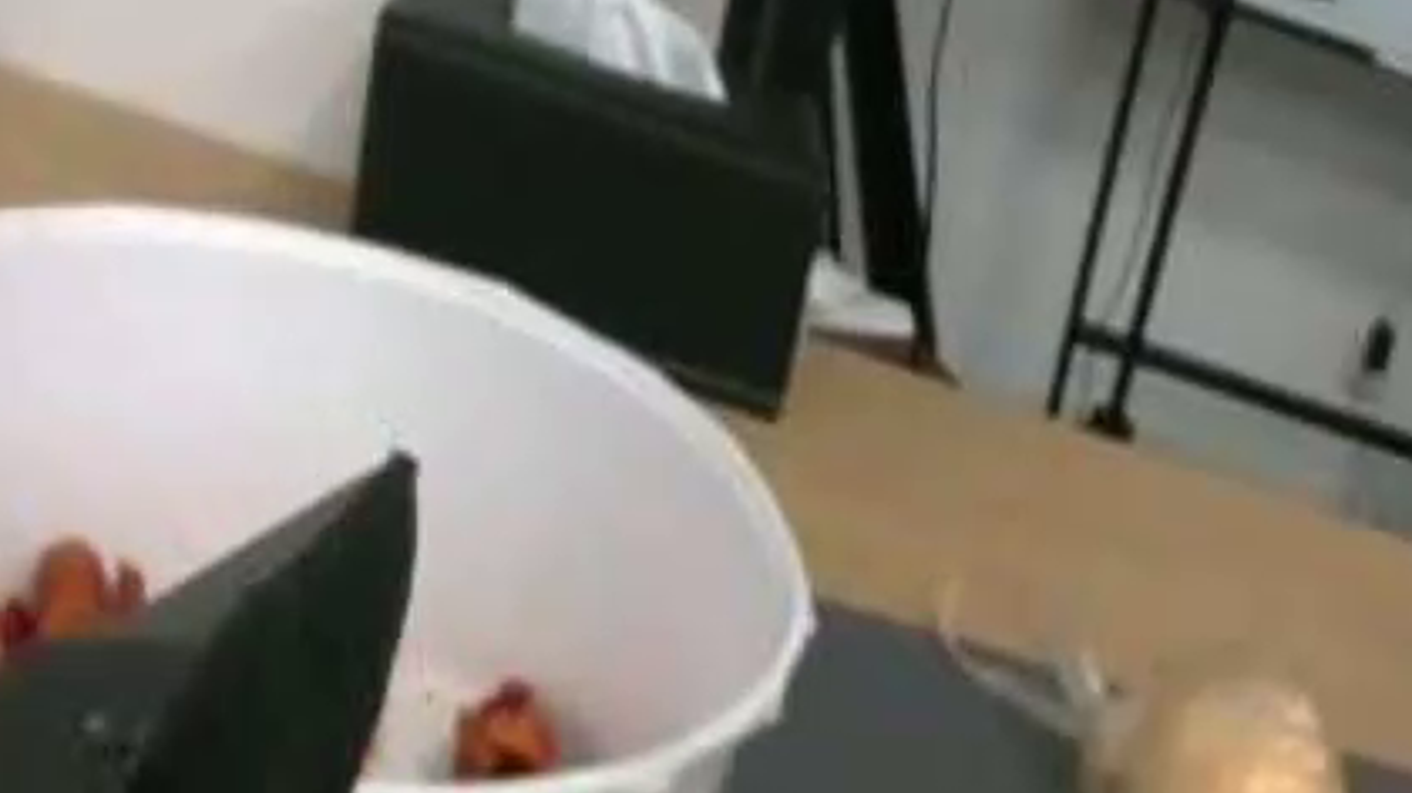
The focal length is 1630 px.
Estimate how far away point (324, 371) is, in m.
0.468
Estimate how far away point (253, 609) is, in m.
0.102
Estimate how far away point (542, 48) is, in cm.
72.2
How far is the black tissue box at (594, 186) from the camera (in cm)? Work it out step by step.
Real size ≈ 19.7 cm
Endpoints: (370, 84), (804, 281)
Size in pixels = √((804 − 370)² + (281 − 84)²) = 477 px
Distance from the camera = focal length × real size / size in pixels = 1630 × 19.7 / 477 = 67.3 cm
